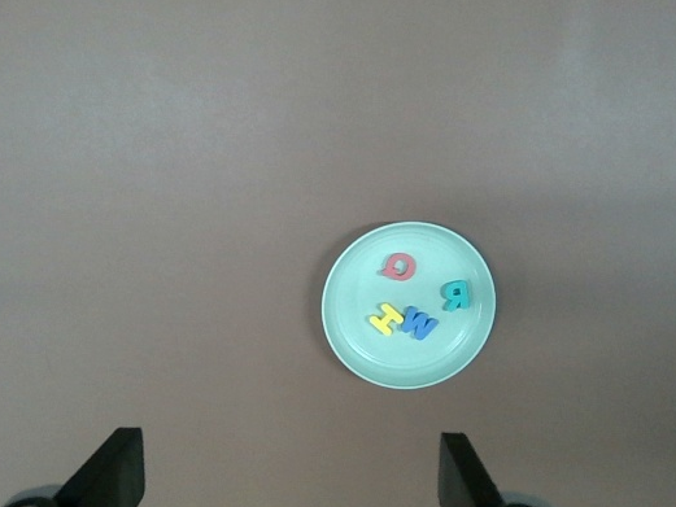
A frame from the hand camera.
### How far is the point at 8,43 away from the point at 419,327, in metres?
About 0.551 m.

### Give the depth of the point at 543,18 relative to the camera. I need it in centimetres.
It's roughly 54.8 cm from the lens.

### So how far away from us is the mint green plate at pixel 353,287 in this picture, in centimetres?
Looks like 59.2 cm.

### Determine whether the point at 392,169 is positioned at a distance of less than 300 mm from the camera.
No.

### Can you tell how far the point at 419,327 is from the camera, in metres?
The camera is 0.598 m from the point at 419,327.

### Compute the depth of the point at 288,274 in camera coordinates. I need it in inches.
23.2 in.

